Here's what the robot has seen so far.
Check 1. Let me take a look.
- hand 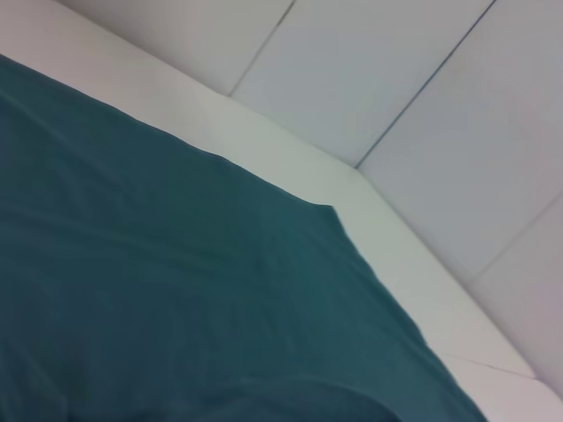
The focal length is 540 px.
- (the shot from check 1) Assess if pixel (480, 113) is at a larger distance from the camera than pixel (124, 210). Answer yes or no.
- yes
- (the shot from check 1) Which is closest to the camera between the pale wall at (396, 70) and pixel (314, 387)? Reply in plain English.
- Pixel (314, 387) is nearer the lens.
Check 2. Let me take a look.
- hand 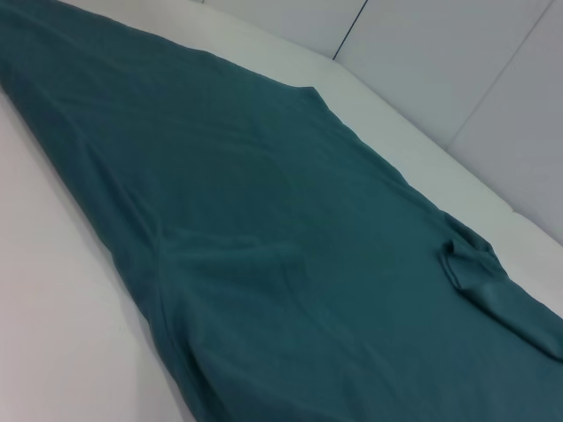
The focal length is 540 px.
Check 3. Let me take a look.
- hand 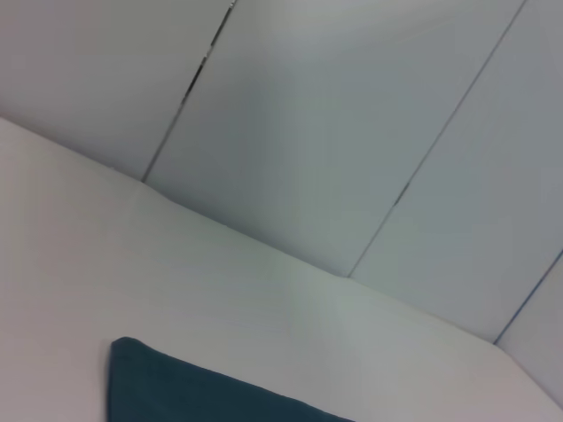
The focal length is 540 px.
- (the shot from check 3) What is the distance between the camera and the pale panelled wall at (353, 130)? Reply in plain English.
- About 89.3 centimetres.
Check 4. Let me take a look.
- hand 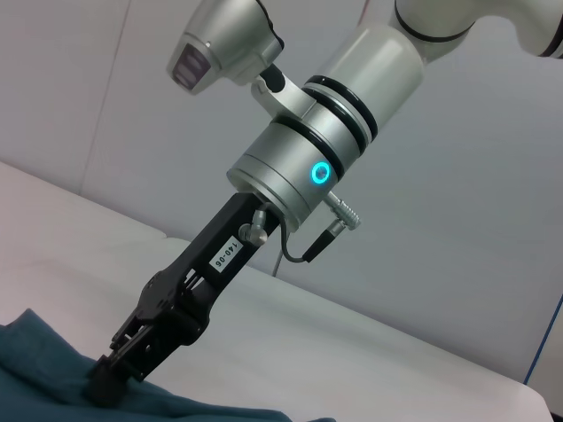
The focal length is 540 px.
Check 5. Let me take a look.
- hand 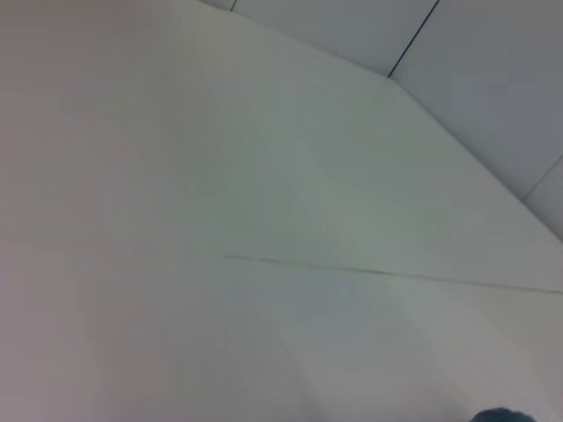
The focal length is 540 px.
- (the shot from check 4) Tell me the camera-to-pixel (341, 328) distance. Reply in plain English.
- 73.8 centimetres.
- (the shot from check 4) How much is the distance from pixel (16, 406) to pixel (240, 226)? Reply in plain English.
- I'd say 18.5 centimetres.
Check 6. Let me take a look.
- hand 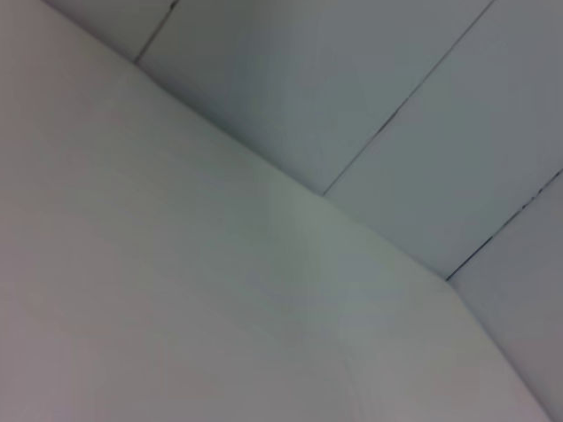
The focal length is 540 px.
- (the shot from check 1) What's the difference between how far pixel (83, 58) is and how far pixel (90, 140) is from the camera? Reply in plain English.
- Looks like 17.7 centimetres.
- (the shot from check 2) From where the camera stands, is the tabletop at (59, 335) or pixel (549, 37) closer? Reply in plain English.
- The tabletop at (59, 335) is the nearer one.
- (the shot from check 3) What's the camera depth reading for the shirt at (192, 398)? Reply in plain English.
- Close to 42.6 centimetres.
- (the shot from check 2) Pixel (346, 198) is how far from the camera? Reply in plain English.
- 57.9 centimetres.
